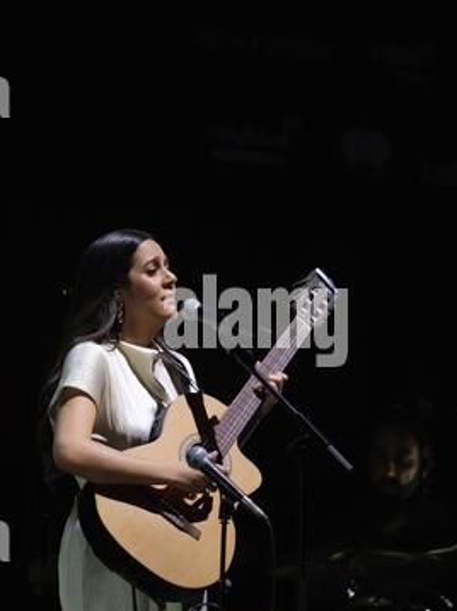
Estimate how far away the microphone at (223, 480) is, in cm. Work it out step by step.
Opposite edges: (189, 447), (269, 527)
Real span across the line of sight ≈ 28.3 cm
Span in the image = √((269 - 189)² + (527 - 447)²) = 113 px
Focal length ≈ 2680 px
Depth = focal length × real span / span in the image = 2680 × 28.3 / 113 = 671.2 cm
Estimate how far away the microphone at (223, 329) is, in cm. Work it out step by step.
Opposite edges: (179, 317), (253, 317)
Real span across the line of sight ≈ 18.7 cm
Span in the image = 253 - 179 = 74 px
Depth = focal length × real span / span in the image = 2680 × 18.7 / 74 = 677.2 cm
